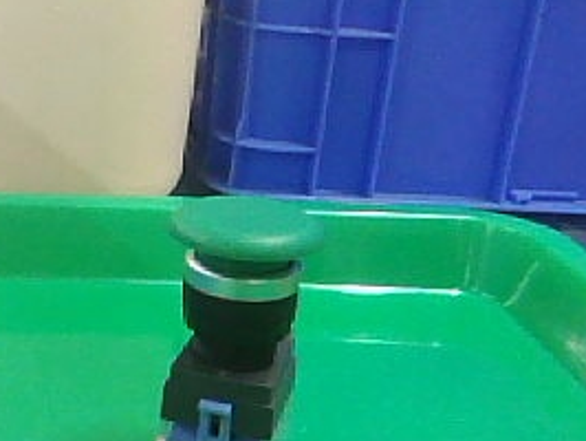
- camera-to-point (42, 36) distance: 0.451 metres
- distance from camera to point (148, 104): 0.481 metres
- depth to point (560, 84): 0.545 metres
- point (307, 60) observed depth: 0.513 metres
